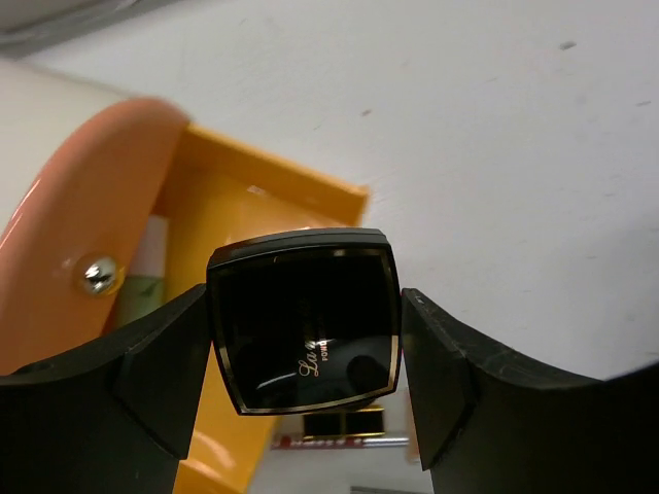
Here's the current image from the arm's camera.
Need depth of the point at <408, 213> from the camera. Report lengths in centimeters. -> 41.5 cm
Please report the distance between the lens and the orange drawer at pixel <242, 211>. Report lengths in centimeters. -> 31.5 cm
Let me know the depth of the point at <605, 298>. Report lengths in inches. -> 15.5 in
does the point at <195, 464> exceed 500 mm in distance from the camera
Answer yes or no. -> no
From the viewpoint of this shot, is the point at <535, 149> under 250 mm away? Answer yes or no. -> no
